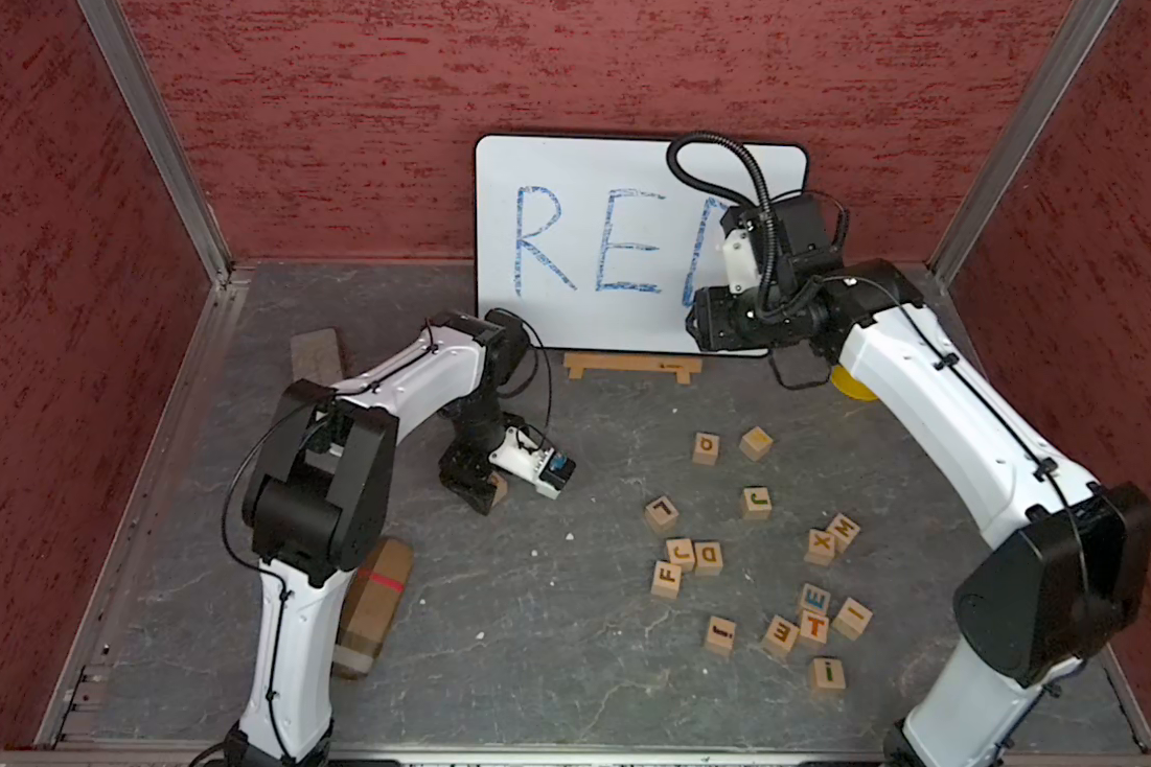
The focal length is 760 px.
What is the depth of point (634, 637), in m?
0.863
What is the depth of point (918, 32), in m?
0.959
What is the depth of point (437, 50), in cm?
97.4
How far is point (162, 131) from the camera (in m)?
1.044
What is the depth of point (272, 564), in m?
0.585
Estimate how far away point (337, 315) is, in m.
1.177
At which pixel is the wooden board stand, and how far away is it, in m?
(578, 363), 1.060 m
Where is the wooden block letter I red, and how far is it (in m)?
(721, 634), 0.840 m
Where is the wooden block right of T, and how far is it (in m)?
(851, 619), 0.850 m
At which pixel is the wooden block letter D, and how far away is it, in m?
(708, 558), 0.896 m
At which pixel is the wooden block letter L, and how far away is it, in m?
(660, 514), 0.928 m
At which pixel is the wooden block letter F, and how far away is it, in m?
(667, 579), 0.880 m
